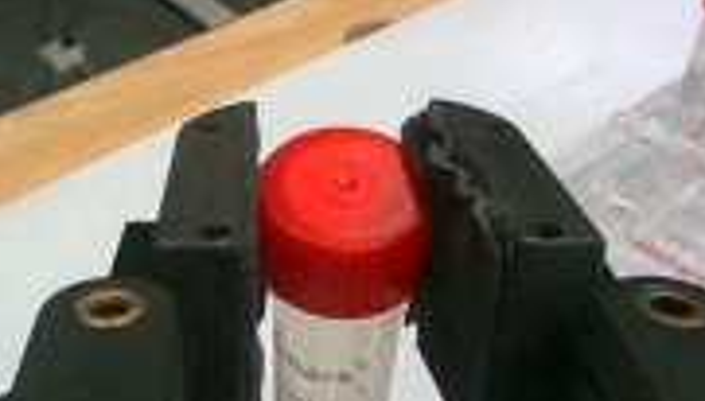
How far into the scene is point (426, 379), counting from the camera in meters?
About 0.344 m.
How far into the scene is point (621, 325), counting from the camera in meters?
About 0.071 m.
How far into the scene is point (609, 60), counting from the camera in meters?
About 0.535 m.
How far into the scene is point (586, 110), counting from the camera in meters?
About 0.493 m.
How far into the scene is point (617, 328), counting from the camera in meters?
About 0.071 m.
